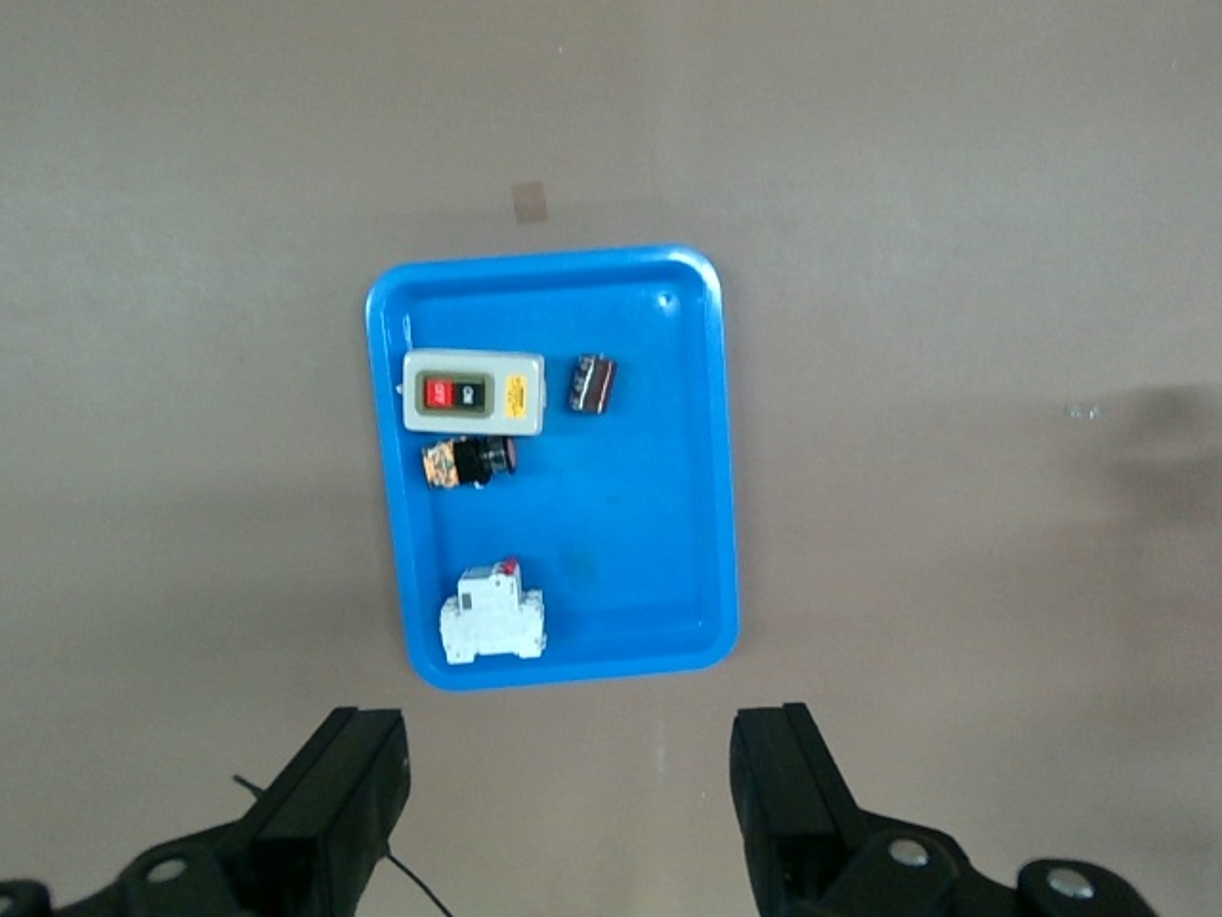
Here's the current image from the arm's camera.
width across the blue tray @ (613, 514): 26 cm
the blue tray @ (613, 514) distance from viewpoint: 60 cm
